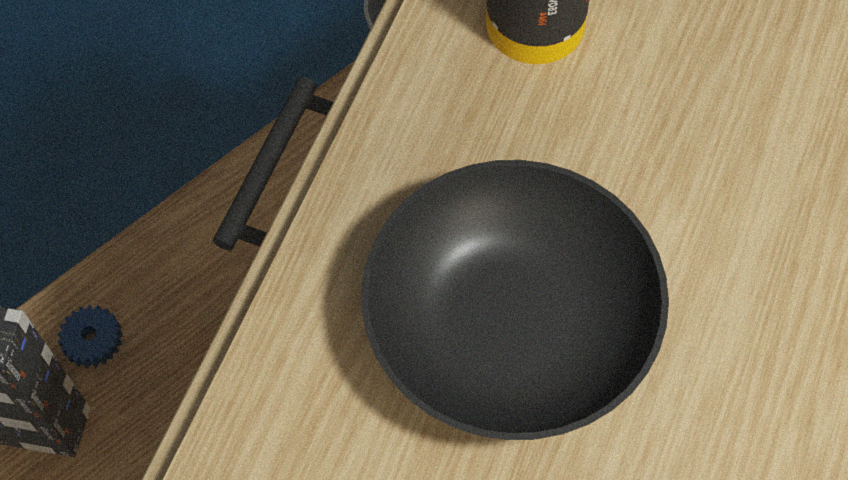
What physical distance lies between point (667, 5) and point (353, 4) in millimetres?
1325

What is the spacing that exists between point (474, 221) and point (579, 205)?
47 millimetres

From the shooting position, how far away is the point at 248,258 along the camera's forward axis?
1025 millimetres

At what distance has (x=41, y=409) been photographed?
0.88 metres

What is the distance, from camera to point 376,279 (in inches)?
22.97

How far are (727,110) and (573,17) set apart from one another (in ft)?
0.28

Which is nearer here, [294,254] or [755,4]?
[294,254]

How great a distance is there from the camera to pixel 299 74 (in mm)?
1913

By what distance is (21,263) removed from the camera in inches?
70.46

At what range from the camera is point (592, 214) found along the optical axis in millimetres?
602

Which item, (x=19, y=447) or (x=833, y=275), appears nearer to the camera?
(x=833, y=275)

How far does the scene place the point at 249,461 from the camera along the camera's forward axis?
57.7 cm

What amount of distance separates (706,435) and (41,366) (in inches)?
18.11

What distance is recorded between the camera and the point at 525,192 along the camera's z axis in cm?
60.8

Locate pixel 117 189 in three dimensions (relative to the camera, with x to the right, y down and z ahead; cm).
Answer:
(-40.9, -6.7, 183.6)

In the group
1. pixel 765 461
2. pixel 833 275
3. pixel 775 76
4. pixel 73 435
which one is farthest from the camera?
pixel 73 435

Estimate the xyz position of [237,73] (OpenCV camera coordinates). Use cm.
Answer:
(-26.0, -23.2, 191.5)

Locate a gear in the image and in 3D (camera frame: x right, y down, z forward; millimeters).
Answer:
(86, 326), at (-243, 62, 990)
